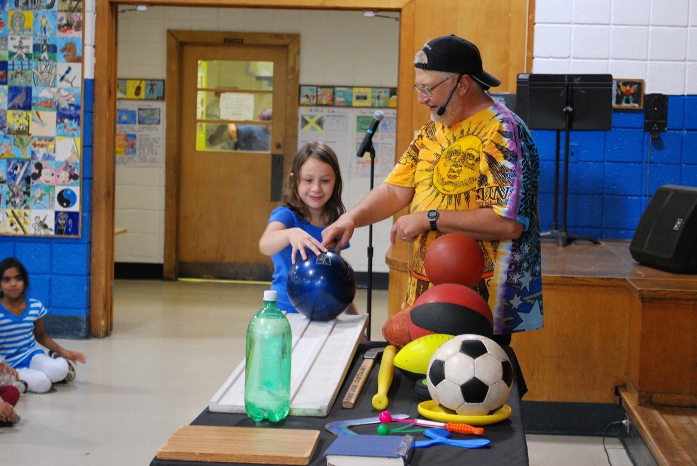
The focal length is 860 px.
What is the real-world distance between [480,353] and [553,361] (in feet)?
8.23

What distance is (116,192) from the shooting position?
8461 millimetres

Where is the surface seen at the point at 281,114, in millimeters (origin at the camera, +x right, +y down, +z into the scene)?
(-638, -1132, 8188)

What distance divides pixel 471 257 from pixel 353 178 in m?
6.03

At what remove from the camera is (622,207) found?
529cm

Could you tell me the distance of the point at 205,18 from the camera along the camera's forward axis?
8125mm

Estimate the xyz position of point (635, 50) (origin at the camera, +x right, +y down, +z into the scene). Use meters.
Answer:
(1.75, -1.11, 5.21)

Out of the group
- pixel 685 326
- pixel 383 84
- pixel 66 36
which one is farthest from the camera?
pixel 383 84

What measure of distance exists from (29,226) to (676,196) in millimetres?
4052

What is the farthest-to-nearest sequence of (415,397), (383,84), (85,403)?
(383,84) → (85,403) → (415,397)

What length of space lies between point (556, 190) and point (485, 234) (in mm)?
2880

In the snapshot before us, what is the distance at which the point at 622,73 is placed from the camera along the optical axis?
5.21m

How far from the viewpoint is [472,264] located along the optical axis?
2180 mm

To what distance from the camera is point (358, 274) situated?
8320mm

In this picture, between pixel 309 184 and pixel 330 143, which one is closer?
pixel 309 184

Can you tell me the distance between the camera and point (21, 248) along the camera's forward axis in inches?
227

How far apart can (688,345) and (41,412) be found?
3.00 metres

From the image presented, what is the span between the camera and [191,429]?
1580 millimetres

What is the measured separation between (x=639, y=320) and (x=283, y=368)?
2400 mm

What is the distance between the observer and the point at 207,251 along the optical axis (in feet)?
27.7

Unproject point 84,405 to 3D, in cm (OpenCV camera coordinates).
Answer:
(-132, 86, 430)

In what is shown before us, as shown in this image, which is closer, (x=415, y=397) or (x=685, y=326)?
(x=415, y=397)

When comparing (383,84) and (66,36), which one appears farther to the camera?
(383,84)
